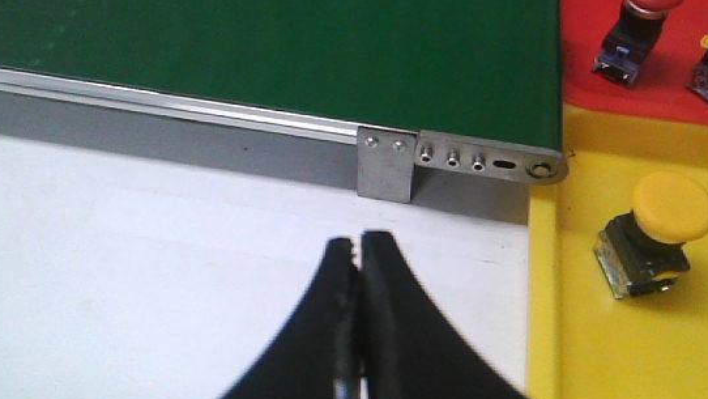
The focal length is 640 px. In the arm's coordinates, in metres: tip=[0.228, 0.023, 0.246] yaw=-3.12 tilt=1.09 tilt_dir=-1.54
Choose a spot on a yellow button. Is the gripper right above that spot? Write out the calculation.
Yellow button: pixel (673, 206)
Where the gripper would land: below the picture
Error right in the picture: about 0.144 m
Error up in the picture: about 0.117 m
Picture right, in the arm's axes = (cos(yaw), sin(yaw)) = (cos(-3.12), sin(-3.12)) = (-1.000, -0.022)
Picture up, in the arm's axes = (-sin(yaw), cos(yaw)) = (0.022, -1.000)
Move = error right * picture right + error up * picture up = 0.144 * (-1.000, -0.022) + 0.117 * (0.022, -1.000) = (-0.141, -0.120) m
Target = tip + move = (0.228, 0.023) + (-0.141, -0.120) = (0.087, -0.097) m
Distance to move = sqrt((-0.141)^2 + (-0.120)^2) = 0.185 m
Lined up (within 0.02 m)? 0.185 >= 0.02, so no
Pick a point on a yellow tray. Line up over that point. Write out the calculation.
Yellow tray: pixel (675, 363)
Where the gripper would land: below the picture
Error right in the picture: about 0.155 m
Error up in the picture: about 0.072 m
Picture right, in the arm's axes = (cos(yaw), sin(yaw)) = (cos(-3.12), sin(-3.12)) = (-1.000, -0.022)
Picture up, in the arm's axes = (-sin(yaw), cos(yaw)) = (0.022, -1.000)
Move = error right * picture right + error up * picture up = 0.155 * (-1.000, -0.022) + 0.072 * (0.022, -1.000) = (-0.153, -0.075) m
Target = tip + move = (0.228, 0.023) + (-0.153, -0.075) = (0.075, -0.052) m
Distance to move = sqrt((-0.153)^2 + (-0.075)^2) = 0.170 m
Already lined up (within 0.02 m)? 0.170 >= 0.02, so no
